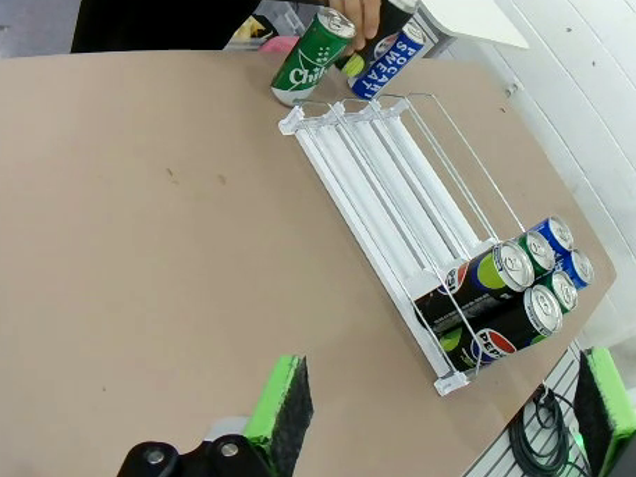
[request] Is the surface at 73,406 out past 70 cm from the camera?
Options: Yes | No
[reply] No
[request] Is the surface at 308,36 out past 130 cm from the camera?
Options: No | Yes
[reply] No
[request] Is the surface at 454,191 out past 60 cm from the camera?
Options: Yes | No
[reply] Yes
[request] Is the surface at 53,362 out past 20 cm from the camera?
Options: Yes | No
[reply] Yes
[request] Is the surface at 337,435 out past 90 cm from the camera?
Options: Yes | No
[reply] No
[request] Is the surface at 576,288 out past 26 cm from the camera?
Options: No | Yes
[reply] Yes
